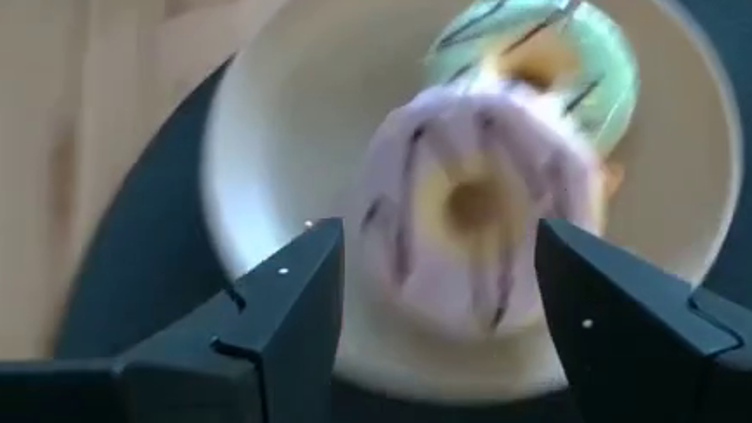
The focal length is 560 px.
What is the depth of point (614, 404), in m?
0.077
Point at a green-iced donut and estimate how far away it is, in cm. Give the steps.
Position in the image: (538, 35)
Edge pixels: (456, 18), (636, 95)
Size in the image = sqrt((636 - 456)^2 + (95 - 18)^2) = 196 px
True size: about 7.6 cm
Depth = focal length * true size / size in the image = 560 * 7.6 / 196 = 21.7 cm
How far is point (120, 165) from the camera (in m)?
0.259
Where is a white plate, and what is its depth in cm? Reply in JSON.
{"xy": [326, 70], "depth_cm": 25.6}
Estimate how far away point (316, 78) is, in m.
0.253
